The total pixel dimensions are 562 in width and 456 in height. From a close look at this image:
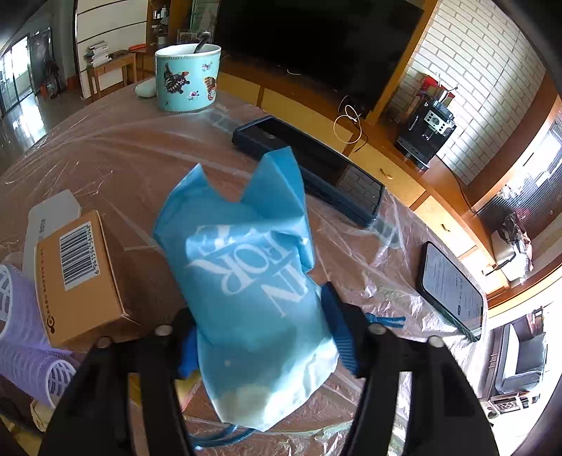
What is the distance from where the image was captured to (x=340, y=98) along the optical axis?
41.49 inches

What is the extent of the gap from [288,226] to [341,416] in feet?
0.437

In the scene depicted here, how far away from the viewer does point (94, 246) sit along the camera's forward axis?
2.87 inches

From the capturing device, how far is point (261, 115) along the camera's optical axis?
9.61 inches

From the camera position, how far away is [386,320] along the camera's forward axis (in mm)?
145

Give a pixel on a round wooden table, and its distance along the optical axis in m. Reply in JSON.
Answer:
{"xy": [105, 147], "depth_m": 0.173}

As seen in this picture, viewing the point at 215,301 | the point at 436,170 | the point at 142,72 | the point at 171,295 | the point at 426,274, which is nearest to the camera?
the point at 215,301

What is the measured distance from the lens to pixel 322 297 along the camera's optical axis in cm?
10.7

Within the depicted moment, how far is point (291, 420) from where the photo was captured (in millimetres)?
98

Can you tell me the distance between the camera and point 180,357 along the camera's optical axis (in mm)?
68

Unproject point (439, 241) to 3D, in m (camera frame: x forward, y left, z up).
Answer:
(0.209, -0.211, -0.006)

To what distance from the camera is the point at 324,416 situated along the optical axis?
10.2 cm

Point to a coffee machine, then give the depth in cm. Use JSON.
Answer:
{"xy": [427, 132], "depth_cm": 76.7}

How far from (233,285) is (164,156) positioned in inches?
6.30

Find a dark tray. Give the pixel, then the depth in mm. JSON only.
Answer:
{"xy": [309, 168], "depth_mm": 187}

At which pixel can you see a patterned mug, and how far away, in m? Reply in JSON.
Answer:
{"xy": [188, 79], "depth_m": 0.185}

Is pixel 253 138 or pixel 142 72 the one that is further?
pixel 142 72

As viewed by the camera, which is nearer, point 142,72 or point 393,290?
point 393,290

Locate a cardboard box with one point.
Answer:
[77,277]

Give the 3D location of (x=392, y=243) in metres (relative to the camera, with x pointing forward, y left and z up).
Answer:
(0.185, -0.117, -0.006)

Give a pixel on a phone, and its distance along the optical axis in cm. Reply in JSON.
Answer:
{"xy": [451, 291], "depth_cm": 16.9}

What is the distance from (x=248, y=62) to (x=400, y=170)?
1.236m

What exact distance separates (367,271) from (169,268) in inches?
5.93
